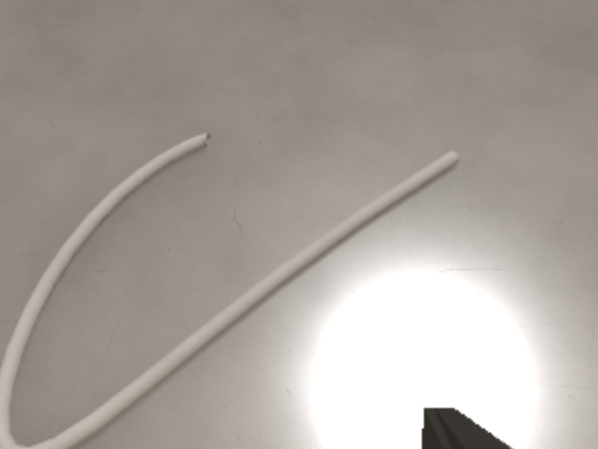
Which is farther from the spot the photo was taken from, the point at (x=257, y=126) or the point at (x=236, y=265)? the point at (x=257, y=126)
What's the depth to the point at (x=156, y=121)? ~281 mm
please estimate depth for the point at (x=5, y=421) ~196 mm
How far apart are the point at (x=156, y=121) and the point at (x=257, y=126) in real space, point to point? ~48 mm
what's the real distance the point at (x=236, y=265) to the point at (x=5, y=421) ~95 mm
